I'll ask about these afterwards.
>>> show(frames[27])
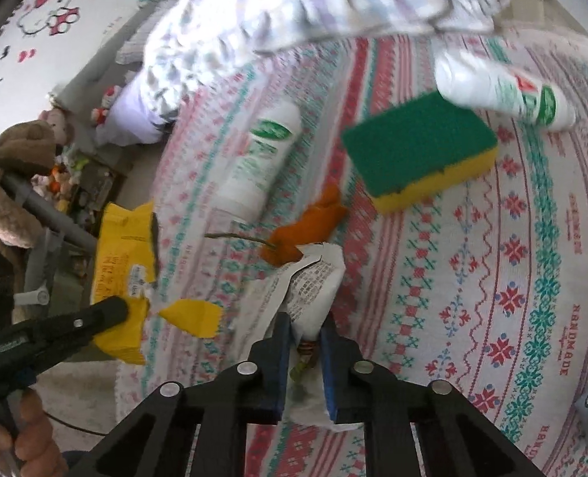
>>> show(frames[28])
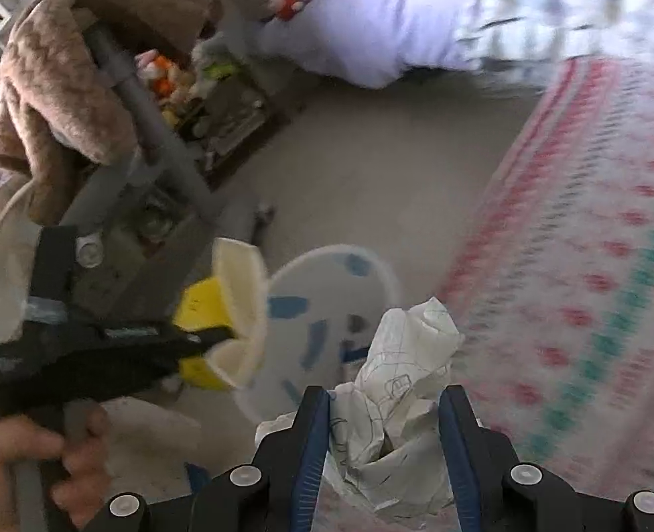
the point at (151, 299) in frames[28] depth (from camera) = 1.19 m
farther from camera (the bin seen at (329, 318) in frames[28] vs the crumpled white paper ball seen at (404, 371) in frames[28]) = the bin
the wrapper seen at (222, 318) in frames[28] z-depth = 0.30 m
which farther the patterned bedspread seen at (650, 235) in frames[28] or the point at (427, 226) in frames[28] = the point at (427, 226) in frames[28]
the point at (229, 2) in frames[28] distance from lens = 1.42 m
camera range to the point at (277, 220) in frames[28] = 1.20 m
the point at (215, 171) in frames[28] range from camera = 1.67 m
